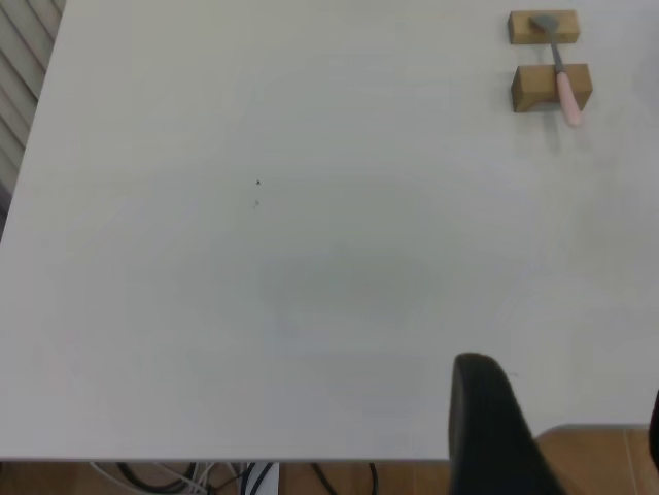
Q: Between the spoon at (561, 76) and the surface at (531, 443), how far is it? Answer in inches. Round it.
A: 20 in
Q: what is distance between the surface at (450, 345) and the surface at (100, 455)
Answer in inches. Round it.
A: 11 in
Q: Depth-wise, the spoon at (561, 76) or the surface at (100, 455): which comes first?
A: the surface at (100, 455)
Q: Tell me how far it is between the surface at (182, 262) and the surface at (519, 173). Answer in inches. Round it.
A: 12 in
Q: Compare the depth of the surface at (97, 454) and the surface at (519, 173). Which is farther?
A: the surface at (519, 173)
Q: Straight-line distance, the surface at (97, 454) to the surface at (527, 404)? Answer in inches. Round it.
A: 13 in
